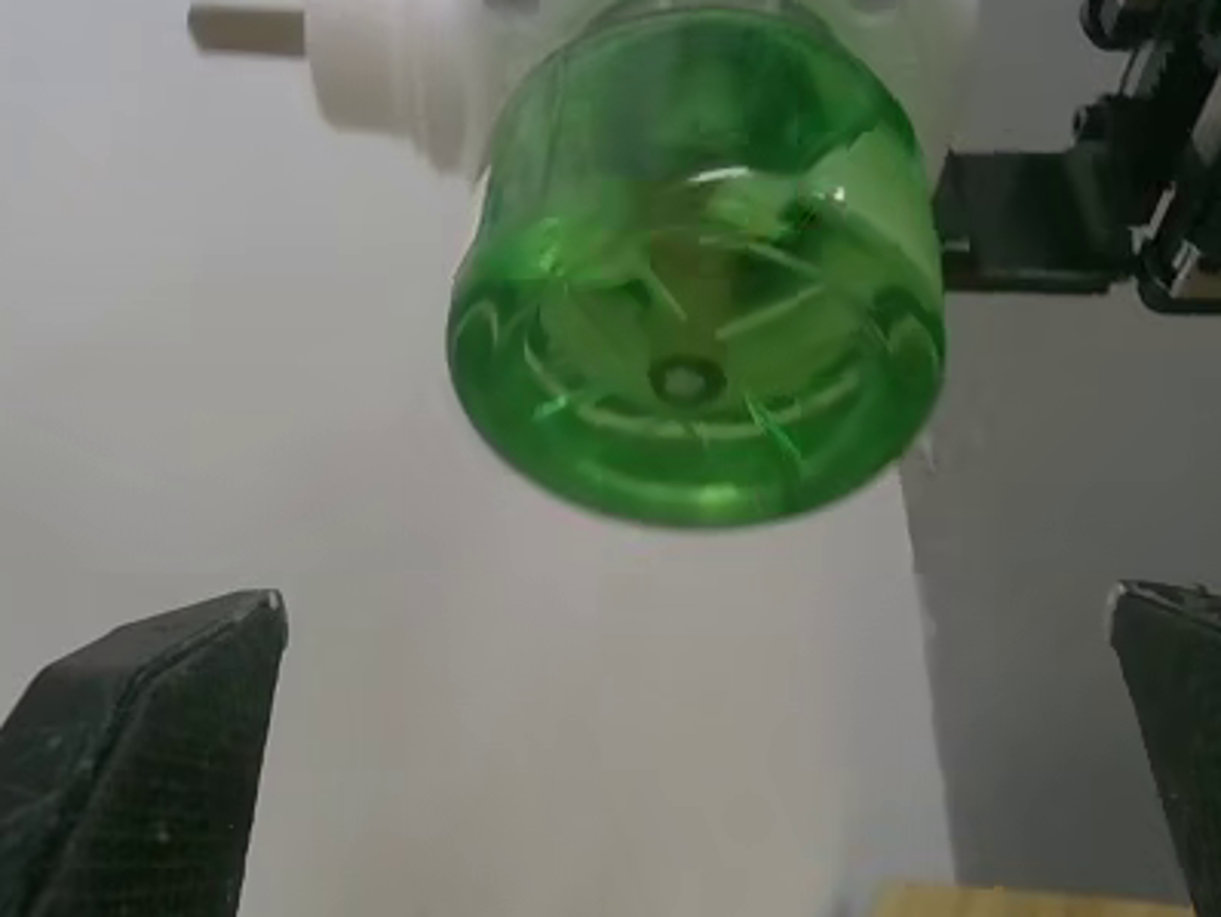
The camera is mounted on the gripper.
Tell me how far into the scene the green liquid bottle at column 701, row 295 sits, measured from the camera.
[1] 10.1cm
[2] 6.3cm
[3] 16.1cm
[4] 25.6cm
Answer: [1]
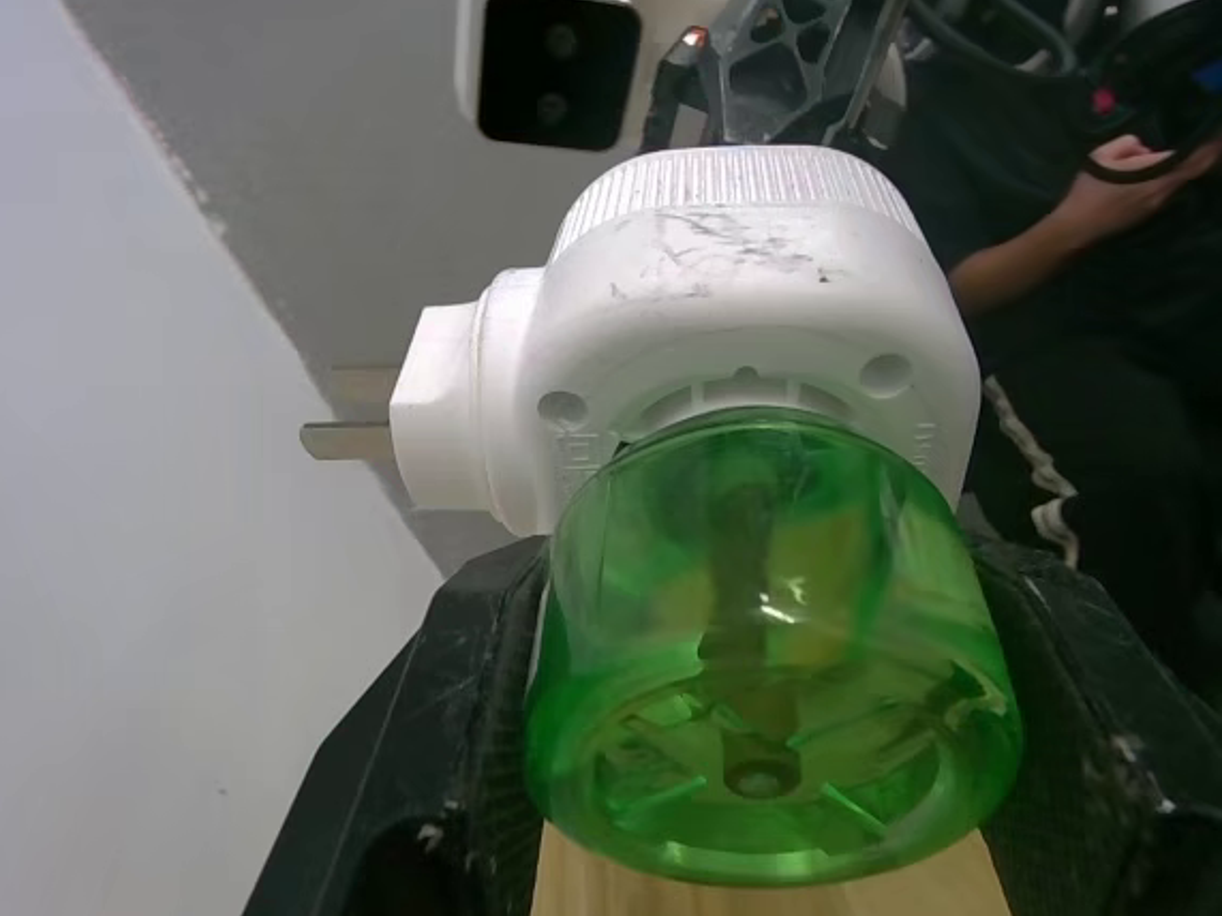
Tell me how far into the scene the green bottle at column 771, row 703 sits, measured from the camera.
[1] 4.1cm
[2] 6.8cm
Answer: [2]
